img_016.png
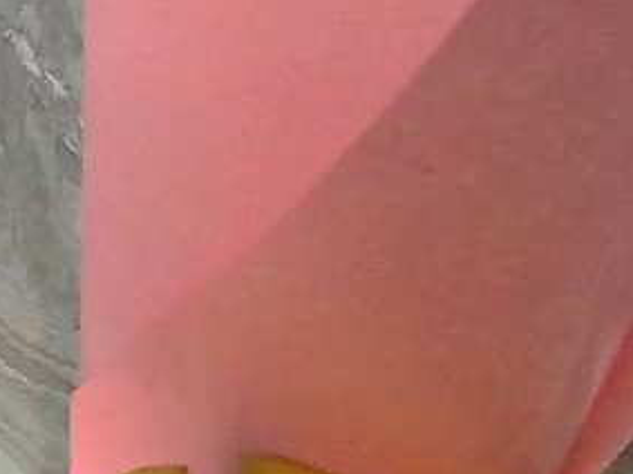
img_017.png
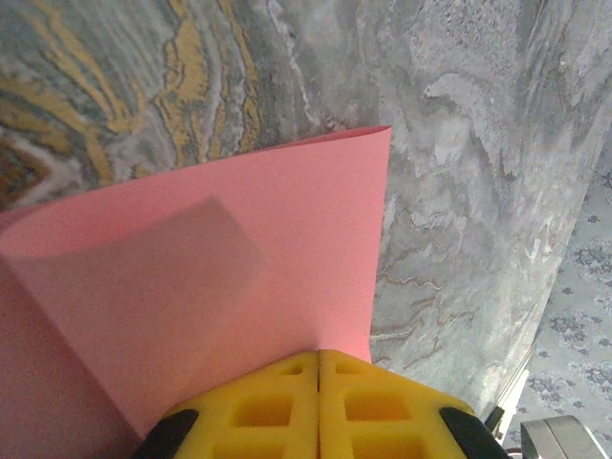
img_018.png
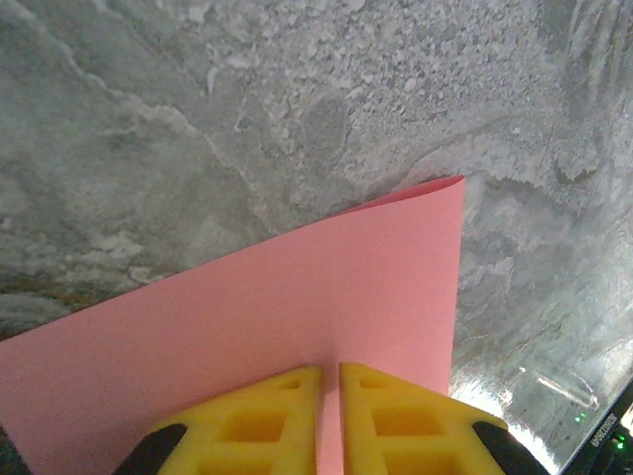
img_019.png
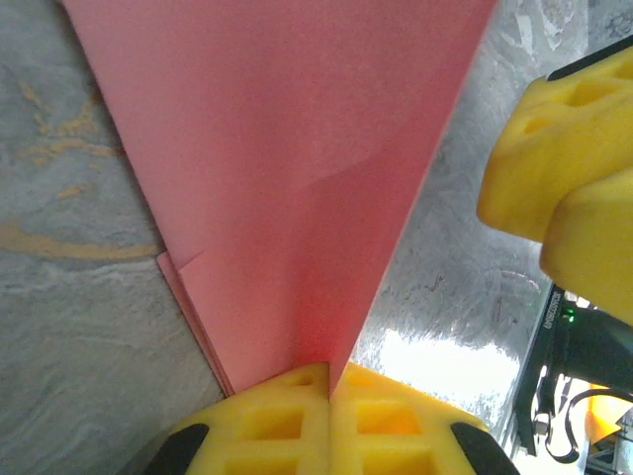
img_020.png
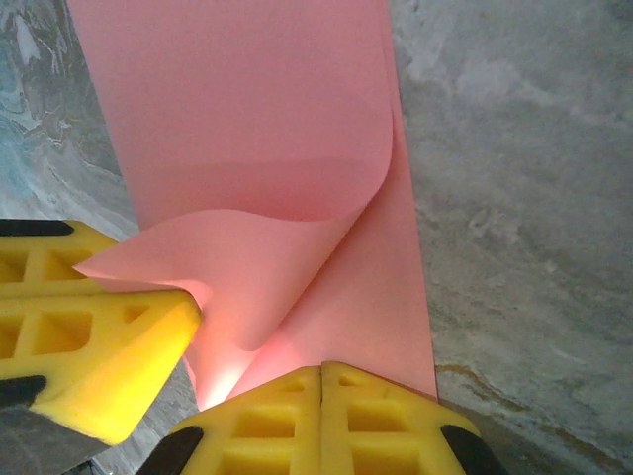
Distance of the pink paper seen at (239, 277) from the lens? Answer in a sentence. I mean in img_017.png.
The pink paper seen at (239, 277) has a depth from the camera of 66 millimetres.

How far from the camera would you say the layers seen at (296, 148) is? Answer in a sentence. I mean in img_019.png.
The layers seen at (296, 148) lie at roughly 90 millimetres from the camera.

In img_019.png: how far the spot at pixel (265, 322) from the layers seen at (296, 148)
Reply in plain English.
Straight-line distance, the spot at pixel (265, 322) to the layers seen at (296, 148): 40 millimetres.

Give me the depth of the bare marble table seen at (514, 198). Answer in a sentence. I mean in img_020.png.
The distance between the camera and the bare marble table seen at (514, 198) comes out to 56 millimetres.

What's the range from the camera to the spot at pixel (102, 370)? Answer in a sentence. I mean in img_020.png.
Measured from the camera, the spot at pixel (102, 370) is 82 millimetres away.

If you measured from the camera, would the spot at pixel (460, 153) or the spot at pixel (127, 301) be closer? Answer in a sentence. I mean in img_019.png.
Comparing the spot at pixel (460, 153) and the spot at pixel (127, 301), the smaller distance from the camera belongs to the spot at pixel (127, 301).

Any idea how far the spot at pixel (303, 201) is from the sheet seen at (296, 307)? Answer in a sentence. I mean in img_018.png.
The vector from the spot at pixel (303, 201) to the sheet seen at (296, 307) has a length of 22 millimetres.

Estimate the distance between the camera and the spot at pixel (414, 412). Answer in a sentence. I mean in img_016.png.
From the look of it, the spot at pixel (414, 412) is 79 millimetres from the camera.

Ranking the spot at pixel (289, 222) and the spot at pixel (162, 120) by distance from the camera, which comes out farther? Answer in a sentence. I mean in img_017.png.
Ranking the spot at pixel (289, 222) and the spot at pixel (162, 120) by depth, the farther comes out as the spot at pixel (289, 222).

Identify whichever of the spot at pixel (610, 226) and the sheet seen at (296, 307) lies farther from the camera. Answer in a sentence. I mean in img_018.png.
Of the spot at pixel (610, 226) and the sheet seen at (296, 307), the more remote from the camera is the spot at pixel (610, 226).

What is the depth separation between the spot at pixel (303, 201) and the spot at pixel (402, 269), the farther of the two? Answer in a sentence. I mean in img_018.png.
The depth of the spot at pixel (402, 269) minus the depth of the spot at pixel (303, 201) comes out to 22 millimetres.

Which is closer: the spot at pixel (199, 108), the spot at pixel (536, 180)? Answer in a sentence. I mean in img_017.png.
Between the spot at pixel (536, 180) and the spot at pixel (199, 108), the nearer to the camera turns out to be the spot at pixel (199, 108).

